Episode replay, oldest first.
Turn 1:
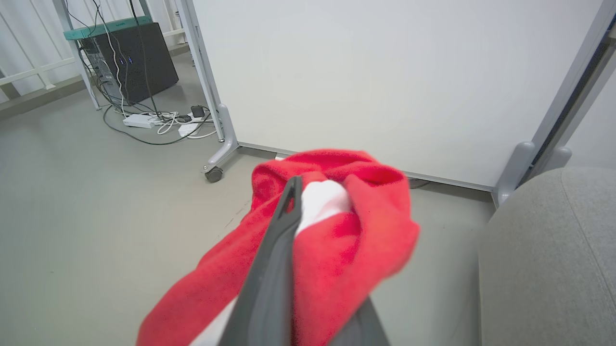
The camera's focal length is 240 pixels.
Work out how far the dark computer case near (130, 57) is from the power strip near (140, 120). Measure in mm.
518 mm

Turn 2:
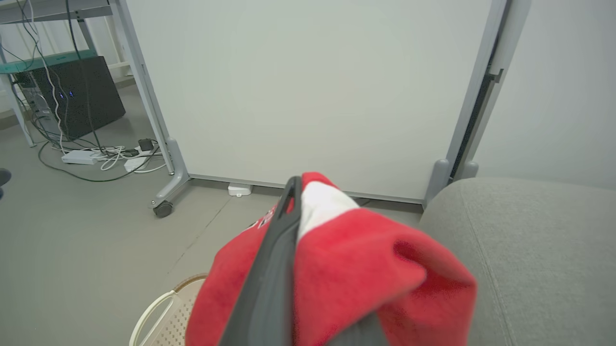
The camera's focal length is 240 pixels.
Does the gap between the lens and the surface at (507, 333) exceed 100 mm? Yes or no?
yes

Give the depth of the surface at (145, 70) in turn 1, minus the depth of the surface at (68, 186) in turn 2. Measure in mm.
596 mm

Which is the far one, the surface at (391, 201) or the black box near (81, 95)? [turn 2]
the black box near (81, 95)

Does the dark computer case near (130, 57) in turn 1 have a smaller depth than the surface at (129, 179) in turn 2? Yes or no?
no

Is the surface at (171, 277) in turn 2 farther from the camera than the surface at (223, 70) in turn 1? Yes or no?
no

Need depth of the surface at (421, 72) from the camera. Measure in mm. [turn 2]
583 mm

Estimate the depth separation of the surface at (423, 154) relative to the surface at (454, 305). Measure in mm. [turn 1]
188 mm

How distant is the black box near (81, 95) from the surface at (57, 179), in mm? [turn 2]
723 mm

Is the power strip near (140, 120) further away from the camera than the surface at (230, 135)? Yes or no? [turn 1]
yes

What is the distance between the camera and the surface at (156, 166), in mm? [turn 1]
1010 mm

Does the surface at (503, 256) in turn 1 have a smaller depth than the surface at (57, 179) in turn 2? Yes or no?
yes

